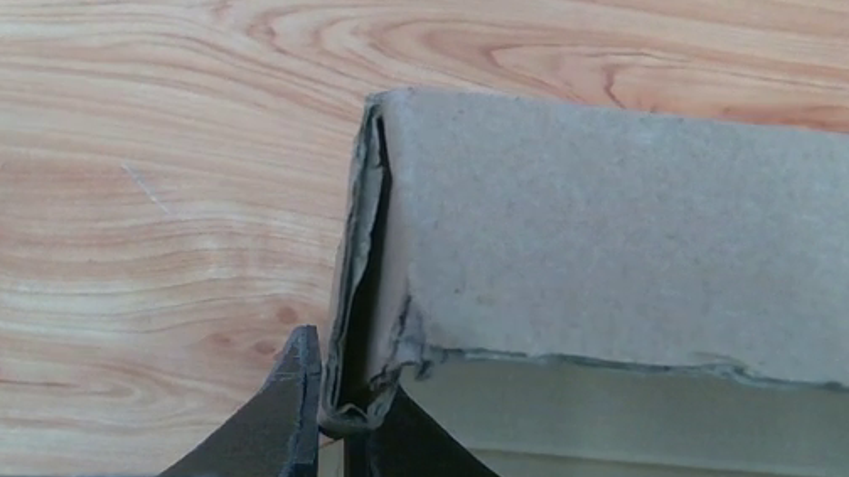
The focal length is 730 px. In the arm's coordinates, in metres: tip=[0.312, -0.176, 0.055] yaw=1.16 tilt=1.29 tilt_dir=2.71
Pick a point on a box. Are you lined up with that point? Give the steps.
Box: at (696, 310)
Where the gripper would land, going straight down: (332, 344)
Offset right in the picture ≈ 0.033 m
Offset up in the picture ≈ -0.016 m (measured in the arm's xy plane; from this camera angle, the point appears above the landing spot)
Picture right, in the arm's axes = (cos(yaw), sin(yaw)) = (cos(1.16), sin(1.16)) = (0.399, 0.917)
Picture up, in the arm's axes = (-sin(yaw), cos(yaw)) = (-0.917, 0.399)
Move = offset right × picture right + offset up × picture up = 0.033 × (0.399, 0.917) + (-0.016) × (-0.917, 0.399) = (0.028, 0.024) m
New position = tip + move = (0.312, -0.176) + (0.028, 0.024) = (0.340, -0.152) m
Distance to move = √(0.028² + 0.024²) = 0.037 m
Lined up (within 0.02 m)? 0.037 ≥ 0.02, so no
